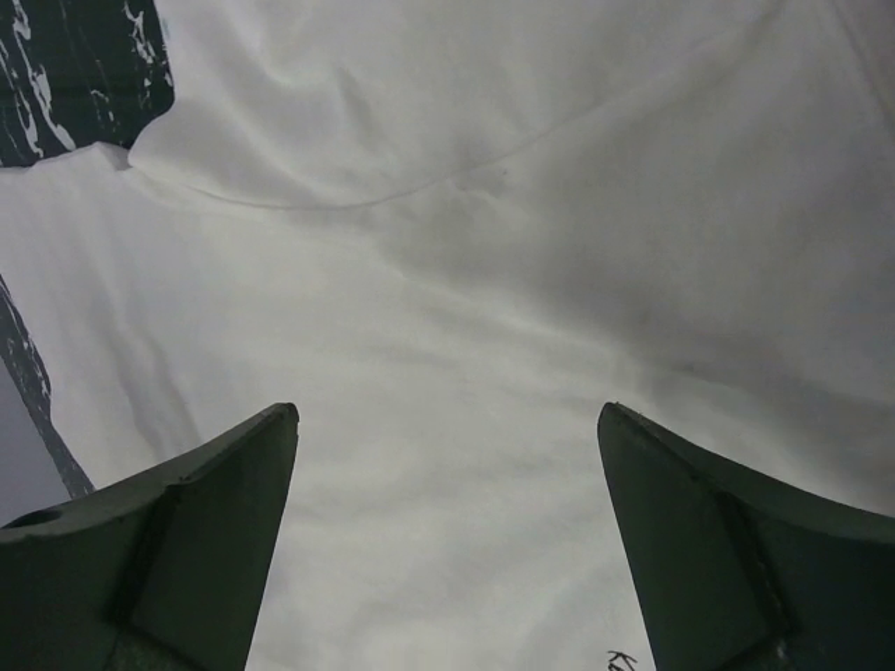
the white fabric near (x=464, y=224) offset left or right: right by 6 millimetres
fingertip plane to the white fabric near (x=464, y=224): 58 millimetres
